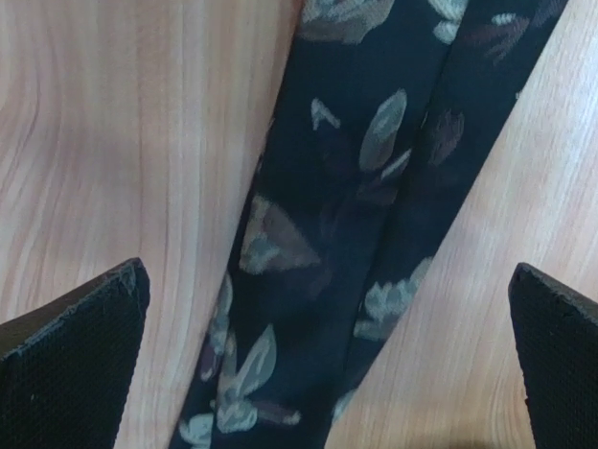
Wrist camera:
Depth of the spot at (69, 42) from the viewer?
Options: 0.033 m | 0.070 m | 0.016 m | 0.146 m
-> 0.146 m
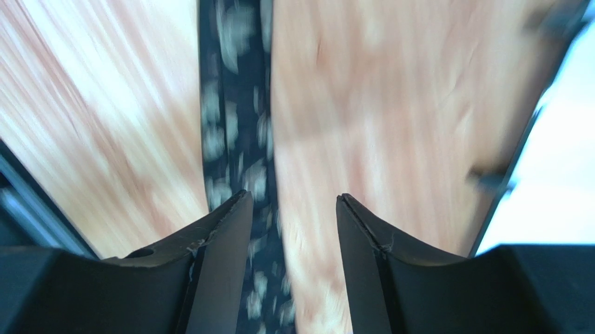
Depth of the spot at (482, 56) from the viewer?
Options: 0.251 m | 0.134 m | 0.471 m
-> 0.251 m
